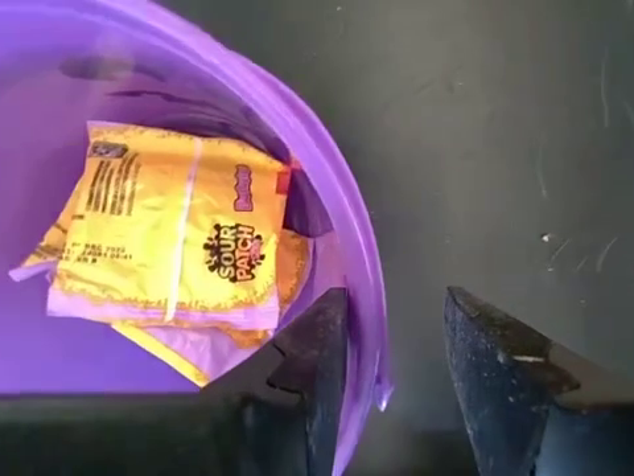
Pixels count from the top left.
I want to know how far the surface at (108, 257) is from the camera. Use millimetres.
about 124 millimetres
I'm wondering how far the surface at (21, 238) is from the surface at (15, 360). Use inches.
about 1.6 inches
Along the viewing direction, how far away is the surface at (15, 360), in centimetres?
about 14.7 centimetres
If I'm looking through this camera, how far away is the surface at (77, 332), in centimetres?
about 15.2 centimetres
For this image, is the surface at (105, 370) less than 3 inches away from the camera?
no
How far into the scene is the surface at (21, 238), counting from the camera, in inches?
about 5.9 inches
